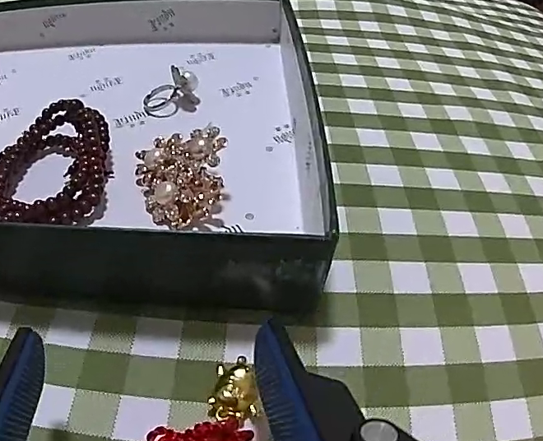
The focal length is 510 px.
How far is the point at (522, 373) from me, looking through this camera? Answer in a sentence.
=> It's about 15 centimeters away.
how much further back is the point at (284, 107) compared to the point at (498, 290)
Tell me briefly.
=> About 7 centimeters further away.
How far is the point at (410, 230) from me, looking through this camera? Answer in a sentence.
=> The depth is 20 centimeters.
What is the distance between the camera and the gold charm seen at (211, 433)? Answer in a sentence.
=> That's 12 centimeters.
